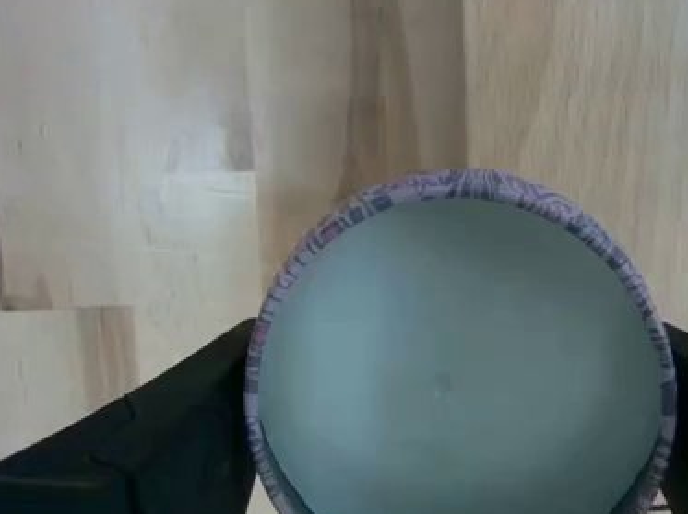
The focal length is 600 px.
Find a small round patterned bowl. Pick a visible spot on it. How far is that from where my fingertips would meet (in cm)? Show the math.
Where the fingertips would meet: at (462, 353), depth ≈ 10.9 cm
Small round patterned bowl: at (462, 382), depth ≈ 9.0 cm
Ahead = object depth - fingertip depth = 9.0 - 10.9 = -1.9 cm
Right of the fingertips ≈ -0.2 cm
Down from the fingertips ≈ 0.1 cm
Total distance = sqrt(ahead^2 + right^2 + down^2) = sqrt((-1.9)^2 + (-0.2)^2 + 0.1^2) = 1.9 cm
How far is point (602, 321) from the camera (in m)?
0.084
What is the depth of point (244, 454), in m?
0.090
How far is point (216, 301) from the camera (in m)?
0.206
